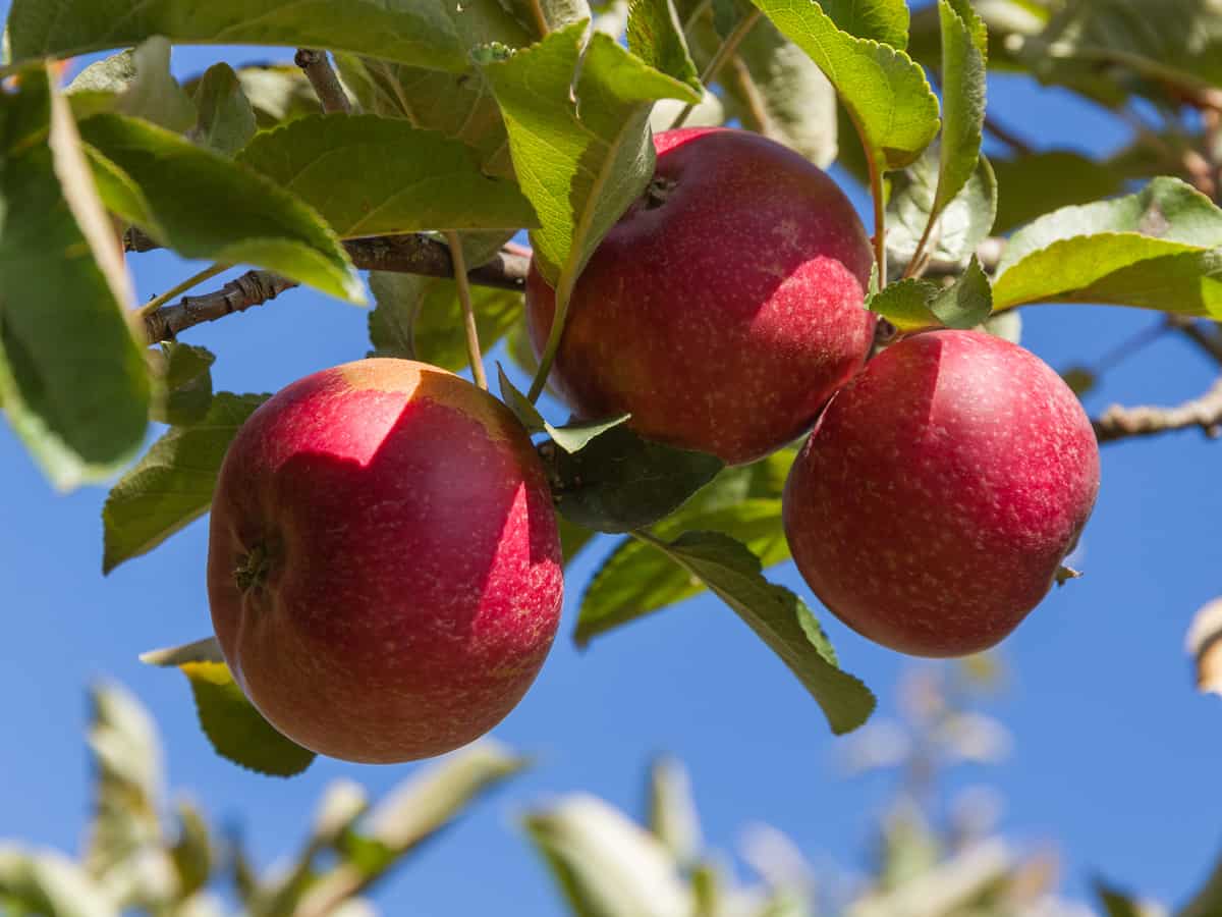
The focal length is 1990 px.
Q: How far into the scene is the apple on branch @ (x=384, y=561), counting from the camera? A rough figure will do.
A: The apple on branch @ (x=384, y=561) lies at roughly 38 cm from the camera.
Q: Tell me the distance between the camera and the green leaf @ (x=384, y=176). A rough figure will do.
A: The distance between the lens and the green leaf @ (x=384, y=176) is 40 cm.
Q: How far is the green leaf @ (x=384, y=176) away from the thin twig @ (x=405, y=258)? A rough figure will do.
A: The distance of the green leaf @ (x=384, y=176) from the thin twig @ (x=405, y=258) is about 6 cm.
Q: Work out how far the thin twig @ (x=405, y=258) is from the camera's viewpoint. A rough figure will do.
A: The thin twig @ (x=405, y=258) appears at a camera distance of 45 cm.
